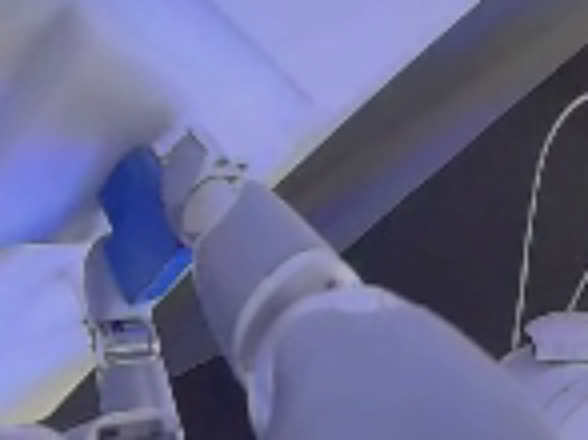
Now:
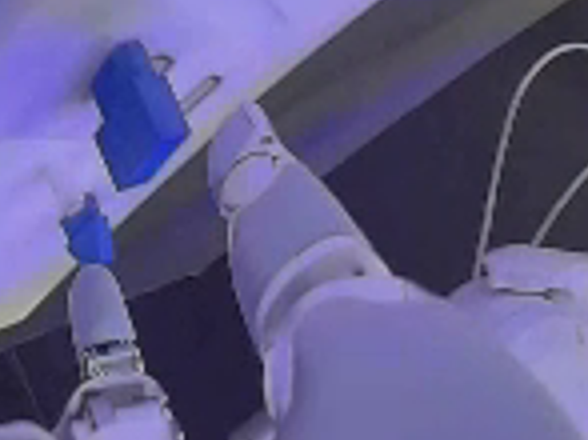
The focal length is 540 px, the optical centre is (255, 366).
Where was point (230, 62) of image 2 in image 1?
[252, 149]
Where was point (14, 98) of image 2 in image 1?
[26, 205]
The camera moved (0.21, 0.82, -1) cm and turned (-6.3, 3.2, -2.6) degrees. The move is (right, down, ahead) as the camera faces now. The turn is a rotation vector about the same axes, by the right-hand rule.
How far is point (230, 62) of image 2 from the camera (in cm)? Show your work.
In image 1: (252, 149)
Lens distortion: too large to triangulate
Estimated depth ≈ 18.2 cm
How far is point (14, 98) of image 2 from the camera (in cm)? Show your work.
In image 1: (26, 205)
Lens distortion: too large to triangulate
Estimated depth ≈ 11.9 cm
